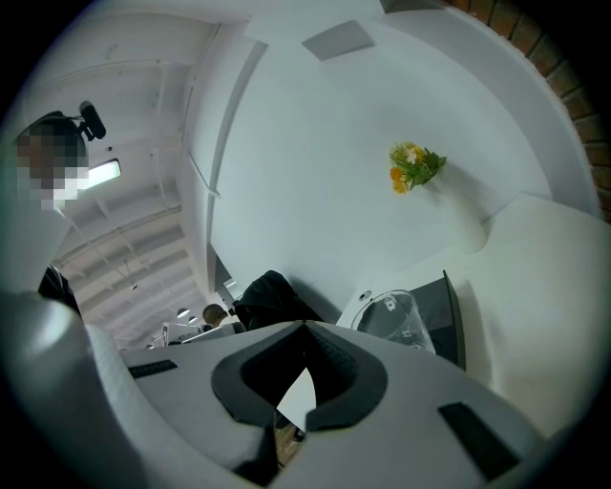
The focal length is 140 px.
nearer the camera, the surface at (347, 236) or the surface at (401, 190) - the surface at (401, 190)
the surface at (246, 286)-the surface at (375, 259) closer to camera - the surface at (375, 259)
z offset the surface at (194, 287) from the surface at (412, 218) - 461.4 cm
depth reading for the surface at (243, 154) - 80.9 cm
the surface at (243, 154)–the surface at (246, 286) distance - 138.3 cm
3D distance between the surface at (401, 190) and the surface at (412, 218) - 19.6 cm
